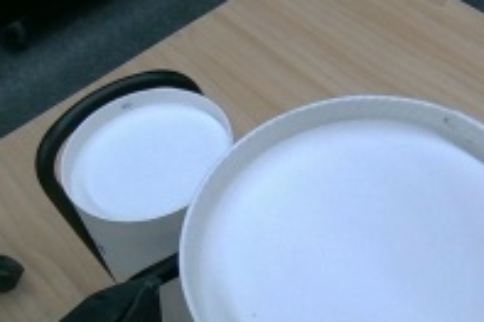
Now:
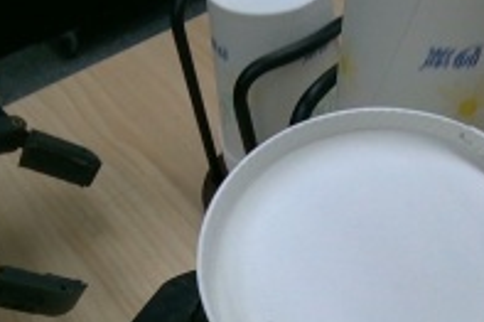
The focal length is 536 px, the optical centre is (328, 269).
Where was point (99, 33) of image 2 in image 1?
[48, 20]
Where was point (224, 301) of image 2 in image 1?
moved
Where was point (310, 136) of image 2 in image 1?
moved
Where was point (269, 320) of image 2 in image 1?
moved
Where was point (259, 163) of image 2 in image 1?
moved
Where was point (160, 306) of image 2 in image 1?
on the gripper
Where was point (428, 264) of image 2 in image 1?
moved
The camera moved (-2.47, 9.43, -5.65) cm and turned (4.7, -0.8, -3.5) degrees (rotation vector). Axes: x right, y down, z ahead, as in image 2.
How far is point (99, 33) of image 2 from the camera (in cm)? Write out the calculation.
Same point in image 1: (48, 20)
Lens distortion: small
Without the rotation = (48, 20) rotated by (-4.7, 0.8, 3.5) degrees = (81, 58)
Parallax in y = 58 - 33 = 25 px
Pixels from centre = 58 - 269 = -211 px
Depth = (focal length * move down - pixels from centre * move ahead) / parallax = (536 * 9.43 - (-211) * (-5.65)) / 25 = (5054.48 - 1192.15) / 25 = 3862.33 / 25 = 154.5 cm
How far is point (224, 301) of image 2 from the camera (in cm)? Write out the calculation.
Same point in image 1: it moved, so can't triangulate
Depth by eye ~ 8.0 cm
